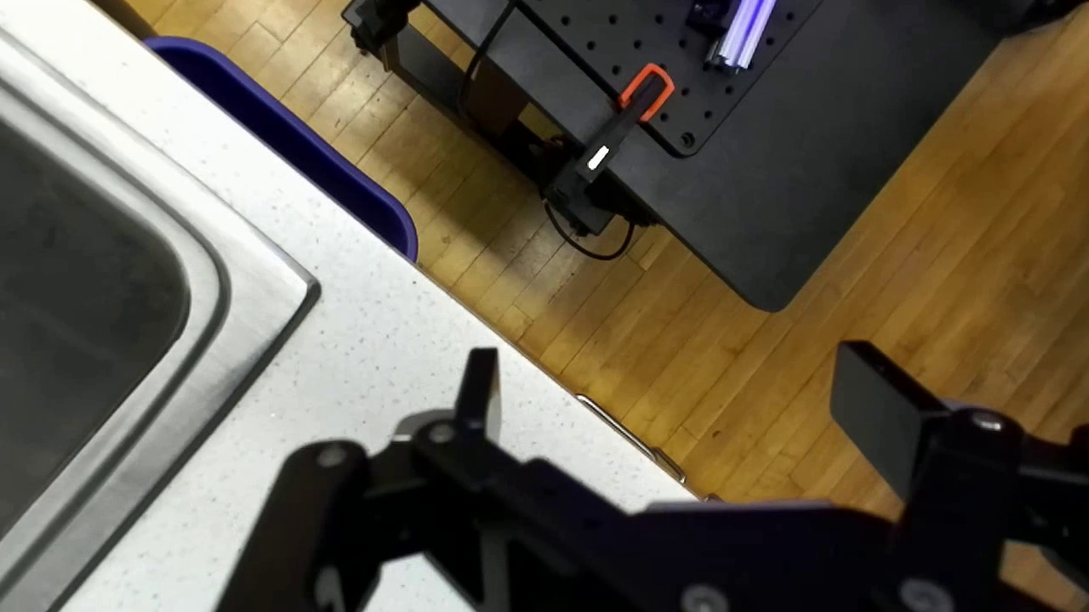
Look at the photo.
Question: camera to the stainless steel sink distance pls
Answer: Roughly 14.5 inches from the viewpoint.

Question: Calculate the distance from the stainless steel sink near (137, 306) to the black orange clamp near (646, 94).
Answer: About 14.2 inches, straight-line.

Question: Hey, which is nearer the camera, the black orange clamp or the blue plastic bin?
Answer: The black orange clamp, by the look of it.

